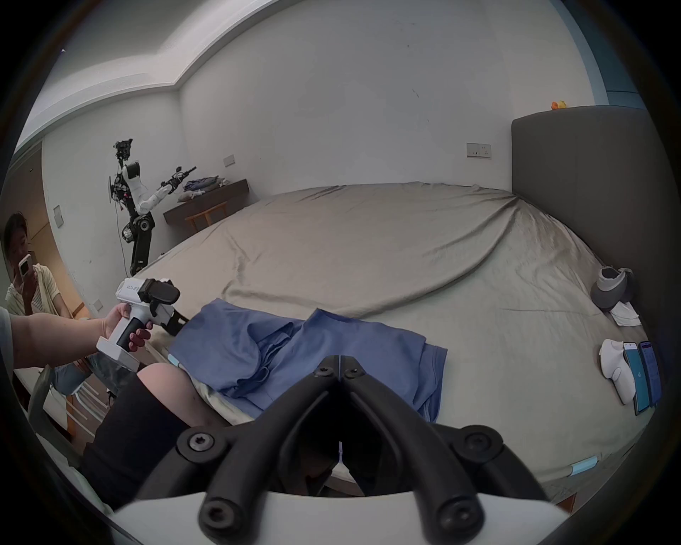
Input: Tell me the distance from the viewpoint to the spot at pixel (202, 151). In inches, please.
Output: 66.5 in
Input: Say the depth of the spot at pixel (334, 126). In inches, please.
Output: 47.6 in
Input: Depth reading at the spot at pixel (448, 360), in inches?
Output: 8.8 in
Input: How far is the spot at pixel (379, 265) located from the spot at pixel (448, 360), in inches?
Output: 10.2 in
